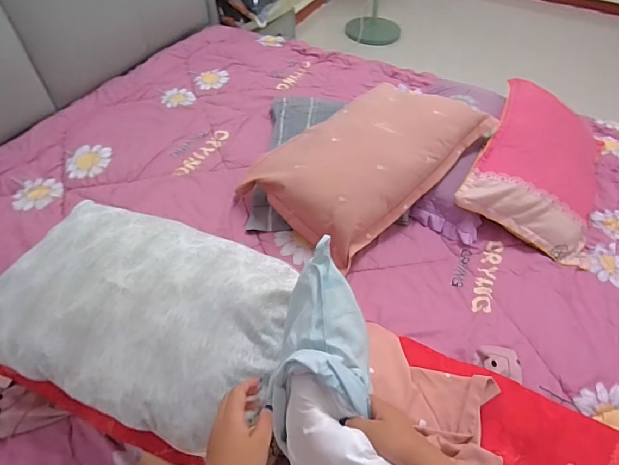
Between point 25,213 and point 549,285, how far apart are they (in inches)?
53.86

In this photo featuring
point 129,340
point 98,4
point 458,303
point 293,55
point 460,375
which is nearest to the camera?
point 129,340

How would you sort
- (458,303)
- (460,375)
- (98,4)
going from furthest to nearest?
(98,4) → (458,303) → (460,375)

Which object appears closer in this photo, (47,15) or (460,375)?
(460,375)

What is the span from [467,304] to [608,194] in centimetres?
65.3

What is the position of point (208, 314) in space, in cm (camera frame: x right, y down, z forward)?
(-16.3, 13.4, 71.4)

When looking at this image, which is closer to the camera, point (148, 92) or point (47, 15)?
point (47, 15)

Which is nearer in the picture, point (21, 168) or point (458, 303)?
point (458, 303)

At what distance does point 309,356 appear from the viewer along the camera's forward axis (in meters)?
0.522

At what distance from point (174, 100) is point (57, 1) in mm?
432

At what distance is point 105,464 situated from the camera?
2.567 ft

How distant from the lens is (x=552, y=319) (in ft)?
3.095

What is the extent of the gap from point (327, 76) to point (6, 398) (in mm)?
1421

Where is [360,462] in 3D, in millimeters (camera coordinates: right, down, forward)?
(55, 239, 439)

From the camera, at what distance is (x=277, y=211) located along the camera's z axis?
3.650 ft

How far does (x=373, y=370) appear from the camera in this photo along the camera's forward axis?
31.32 inches

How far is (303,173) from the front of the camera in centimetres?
102.7

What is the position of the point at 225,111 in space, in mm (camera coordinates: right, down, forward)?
(-289, -430, 1512)

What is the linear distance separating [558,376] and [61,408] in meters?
0.999

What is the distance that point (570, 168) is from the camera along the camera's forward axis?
117.0 centimetres

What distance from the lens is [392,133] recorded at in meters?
1.078

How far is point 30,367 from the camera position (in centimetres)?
69.9

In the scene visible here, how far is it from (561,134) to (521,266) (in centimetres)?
46.3
